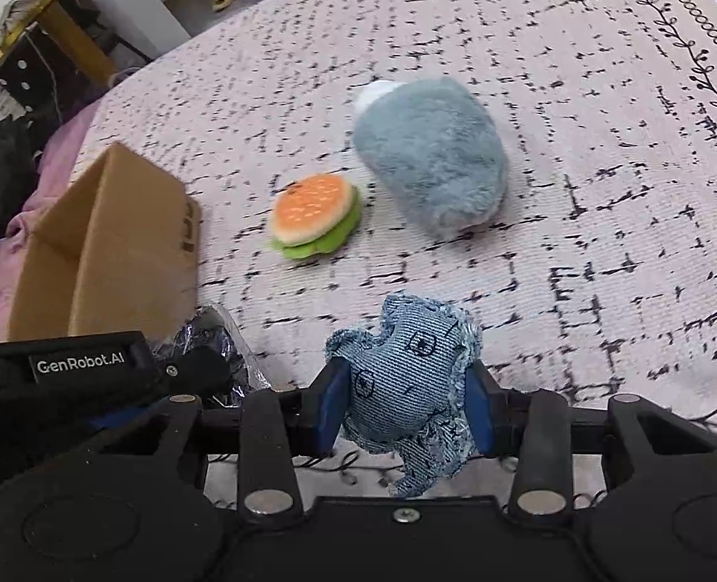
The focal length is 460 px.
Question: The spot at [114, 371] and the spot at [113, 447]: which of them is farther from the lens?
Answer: the spot at [114, 371]

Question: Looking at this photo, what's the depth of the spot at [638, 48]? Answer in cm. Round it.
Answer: 26cm

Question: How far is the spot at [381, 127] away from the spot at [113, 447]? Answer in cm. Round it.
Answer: 21cm

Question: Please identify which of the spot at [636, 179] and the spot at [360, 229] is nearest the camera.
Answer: the spot at [636, 179]

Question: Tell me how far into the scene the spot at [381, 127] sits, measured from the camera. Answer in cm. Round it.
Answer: 24cm

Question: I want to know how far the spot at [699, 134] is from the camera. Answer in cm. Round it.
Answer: 21cm

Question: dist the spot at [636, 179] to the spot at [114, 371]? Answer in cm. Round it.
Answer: 27cm

